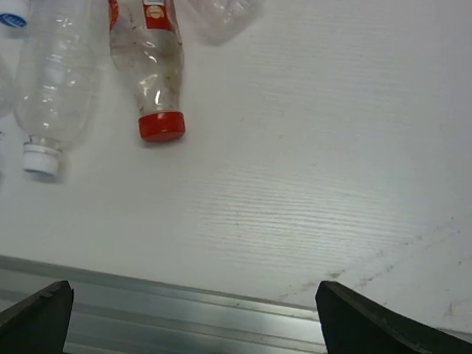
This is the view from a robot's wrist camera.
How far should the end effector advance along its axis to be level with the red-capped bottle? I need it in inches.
9.7

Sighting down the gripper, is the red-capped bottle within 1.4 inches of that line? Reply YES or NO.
NO

